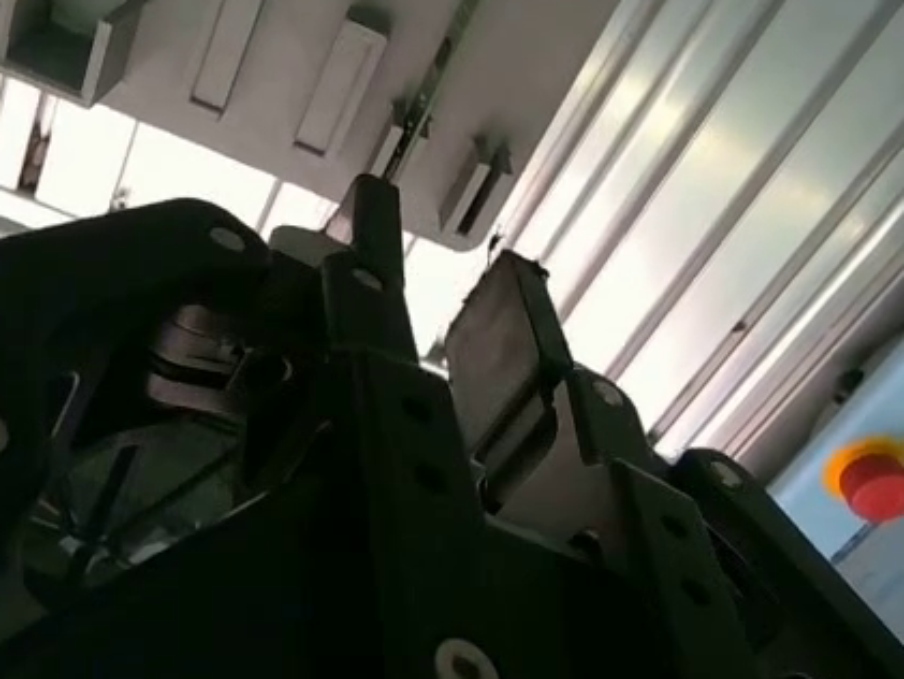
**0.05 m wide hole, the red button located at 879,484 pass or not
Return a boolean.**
true

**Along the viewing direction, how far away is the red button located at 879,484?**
36.0 cm from the camera.

